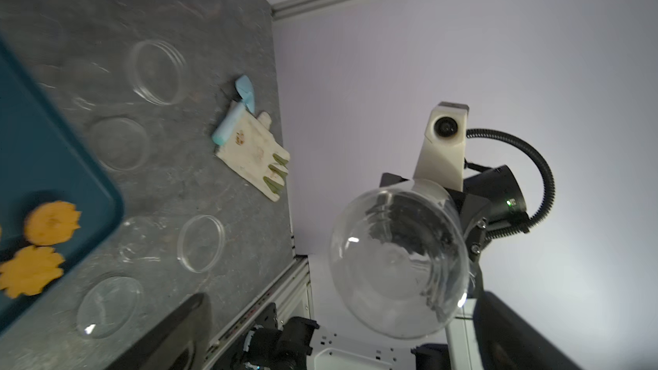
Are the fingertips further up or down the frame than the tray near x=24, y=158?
down
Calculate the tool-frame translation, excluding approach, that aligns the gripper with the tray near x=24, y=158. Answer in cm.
30.0 centimetres to the left, then 2.5 centimetres down
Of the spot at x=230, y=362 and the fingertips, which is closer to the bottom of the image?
the spot at x=230, y=362
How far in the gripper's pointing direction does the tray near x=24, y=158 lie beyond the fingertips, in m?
0.164 metres
